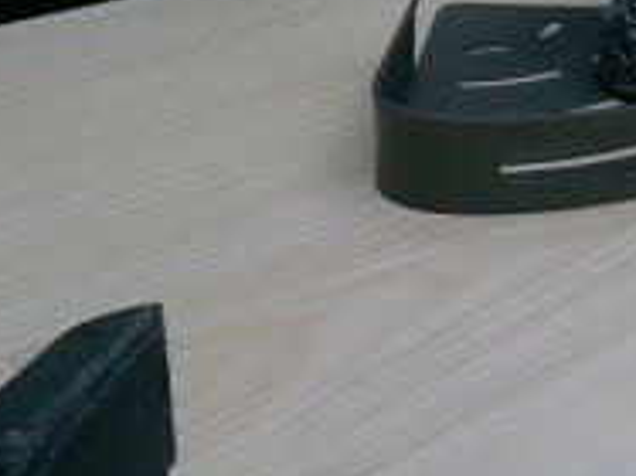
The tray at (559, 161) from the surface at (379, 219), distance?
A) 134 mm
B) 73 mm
B)
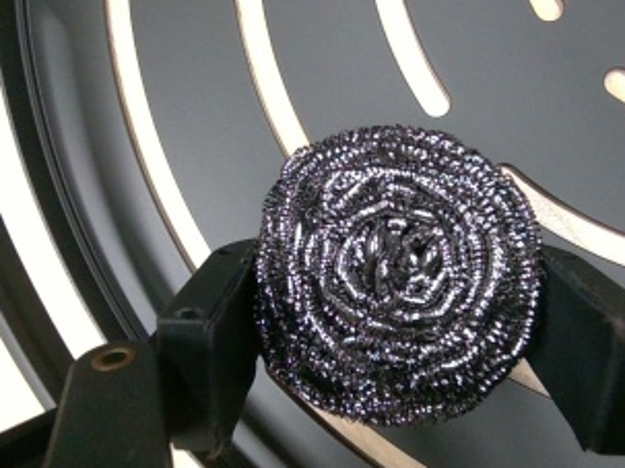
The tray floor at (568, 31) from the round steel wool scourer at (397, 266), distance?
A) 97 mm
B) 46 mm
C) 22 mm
A)
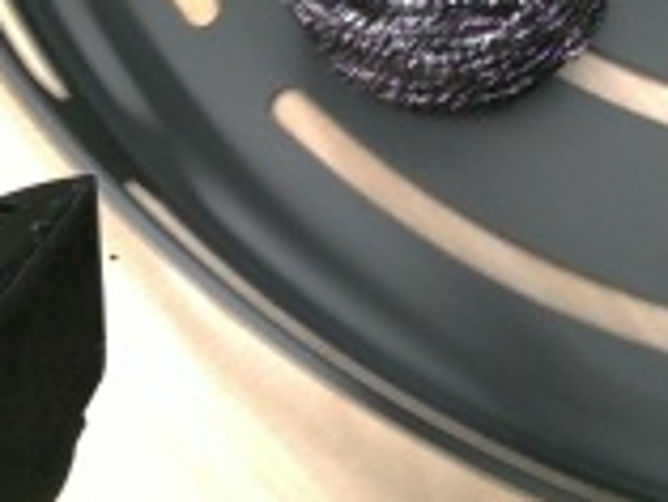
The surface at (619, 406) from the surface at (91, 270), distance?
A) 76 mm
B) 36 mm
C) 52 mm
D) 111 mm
D)
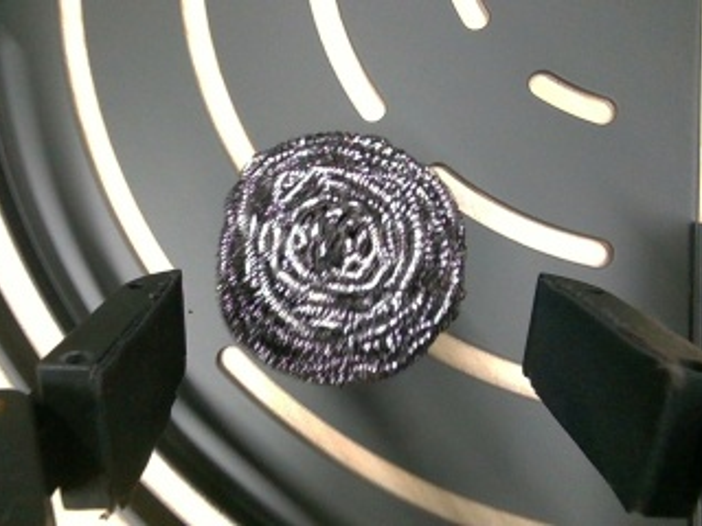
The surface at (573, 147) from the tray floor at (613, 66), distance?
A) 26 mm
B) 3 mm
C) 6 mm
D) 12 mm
A)
